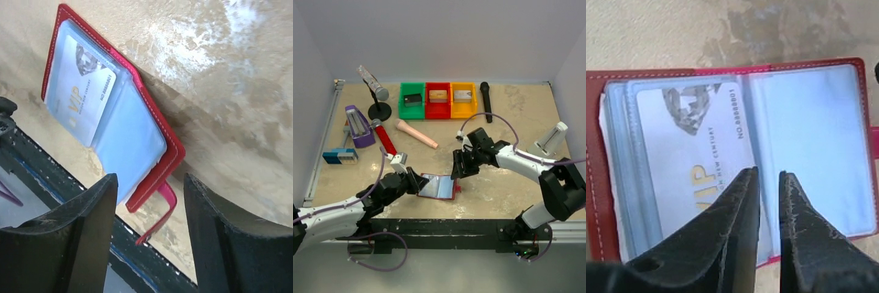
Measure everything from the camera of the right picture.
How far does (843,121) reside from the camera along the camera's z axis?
23.3cm

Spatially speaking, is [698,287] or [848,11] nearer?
[698,287]

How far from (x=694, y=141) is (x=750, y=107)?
37 mm

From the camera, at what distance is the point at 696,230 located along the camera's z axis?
96 millimetres

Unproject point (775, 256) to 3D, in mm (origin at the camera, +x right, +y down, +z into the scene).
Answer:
(23, 56, 224)

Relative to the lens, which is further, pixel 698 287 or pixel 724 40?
pixel 724 40

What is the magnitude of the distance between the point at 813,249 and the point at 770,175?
0.450 ft

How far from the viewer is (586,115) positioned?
18.1 cm

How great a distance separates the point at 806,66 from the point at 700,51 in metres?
0.06

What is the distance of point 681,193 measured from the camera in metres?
0.19

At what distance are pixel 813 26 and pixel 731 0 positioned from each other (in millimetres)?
62

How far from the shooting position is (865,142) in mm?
238

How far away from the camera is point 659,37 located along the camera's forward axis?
0.672 ft

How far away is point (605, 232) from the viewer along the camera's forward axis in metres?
0.18

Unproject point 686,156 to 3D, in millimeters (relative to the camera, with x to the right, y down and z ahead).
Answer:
(-19, 4, 194)

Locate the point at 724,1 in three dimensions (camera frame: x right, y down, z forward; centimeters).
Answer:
(-0.4, -7.8, 22.7)

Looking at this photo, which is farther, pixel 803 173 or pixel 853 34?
pixel 853 34

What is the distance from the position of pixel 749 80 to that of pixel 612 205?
8.7 cm

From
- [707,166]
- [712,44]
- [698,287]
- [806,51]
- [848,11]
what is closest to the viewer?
[698,287]

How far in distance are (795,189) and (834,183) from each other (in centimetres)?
11.6

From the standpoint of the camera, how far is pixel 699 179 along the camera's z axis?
0.20 meters

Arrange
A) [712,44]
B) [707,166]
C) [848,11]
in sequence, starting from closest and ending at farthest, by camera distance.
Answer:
[707,166] < [712,44] < [848,11]

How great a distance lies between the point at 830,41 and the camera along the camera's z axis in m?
0.27
